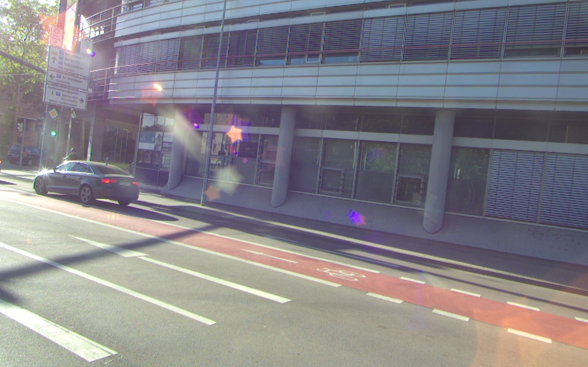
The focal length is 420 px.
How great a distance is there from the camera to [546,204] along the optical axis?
13.2 metres

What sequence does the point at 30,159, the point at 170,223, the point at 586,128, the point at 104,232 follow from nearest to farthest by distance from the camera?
the point at 104,232 < the point at 170,223 < the point at 586,128 < the point at 30,159

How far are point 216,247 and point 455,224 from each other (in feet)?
27.9

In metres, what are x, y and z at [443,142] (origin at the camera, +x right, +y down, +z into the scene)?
(4.87, -1.30, 13.94)

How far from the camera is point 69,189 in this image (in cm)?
1400

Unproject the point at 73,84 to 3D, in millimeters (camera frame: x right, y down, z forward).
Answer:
(-11815, -5104, 21994)

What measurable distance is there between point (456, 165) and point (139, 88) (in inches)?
600

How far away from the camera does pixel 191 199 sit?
62.1 ft

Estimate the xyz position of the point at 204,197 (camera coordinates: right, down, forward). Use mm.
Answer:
(-3774, 577, 17471)

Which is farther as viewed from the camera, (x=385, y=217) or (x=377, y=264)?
(x=385, y=217)

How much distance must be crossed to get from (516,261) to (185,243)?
9654 millimetres

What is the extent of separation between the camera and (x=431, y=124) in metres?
15.0

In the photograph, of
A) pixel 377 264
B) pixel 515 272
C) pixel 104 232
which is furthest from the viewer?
pixel 515 272

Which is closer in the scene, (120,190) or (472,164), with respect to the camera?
(120,190)

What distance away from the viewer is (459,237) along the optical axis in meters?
13.6

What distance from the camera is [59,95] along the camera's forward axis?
2148cm

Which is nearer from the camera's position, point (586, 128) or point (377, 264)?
point (377, 264)

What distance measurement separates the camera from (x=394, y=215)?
1495 cm

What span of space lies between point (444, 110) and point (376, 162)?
10.3ft

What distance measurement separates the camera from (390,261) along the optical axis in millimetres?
10810

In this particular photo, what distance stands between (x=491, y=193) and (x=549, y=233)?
1956mm

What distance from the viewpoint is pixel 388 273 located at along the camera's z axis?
9.00m

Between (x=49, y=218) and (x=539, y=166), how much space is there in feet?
45.9
